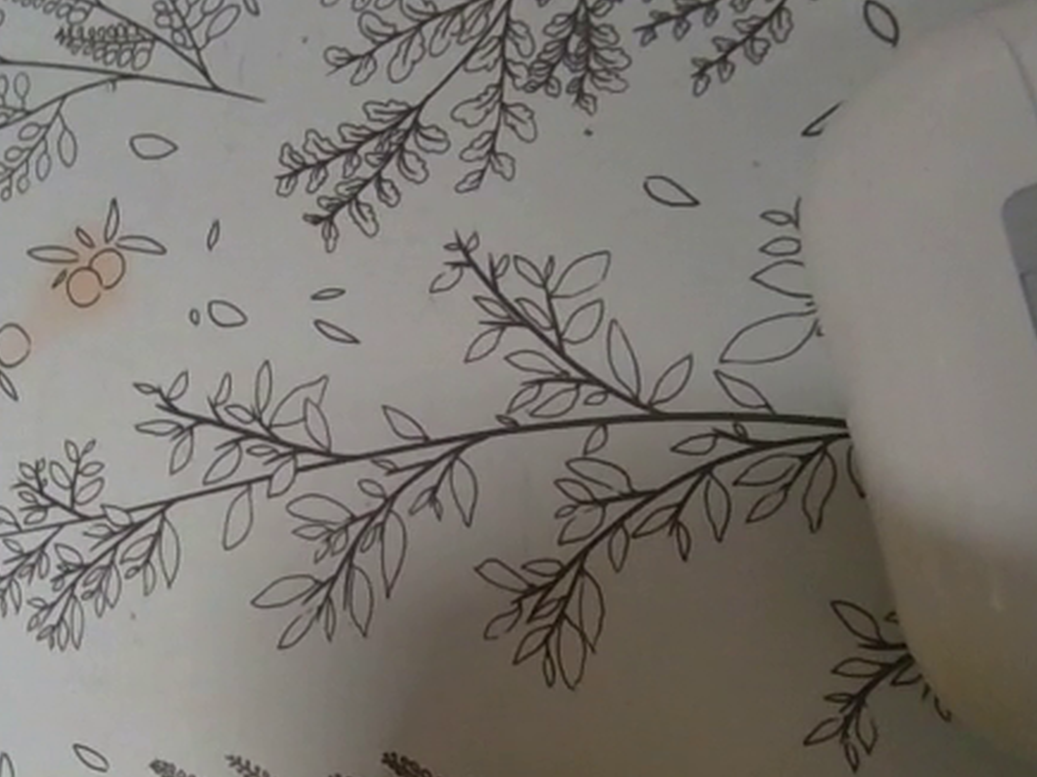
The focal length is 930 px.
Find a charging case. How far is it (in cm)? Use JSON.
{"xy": [973, 210], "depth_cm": 6.6}
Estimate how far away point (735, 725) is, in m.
0.089
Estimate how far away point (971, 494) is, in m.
0.067
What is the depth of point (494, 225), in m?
0.098
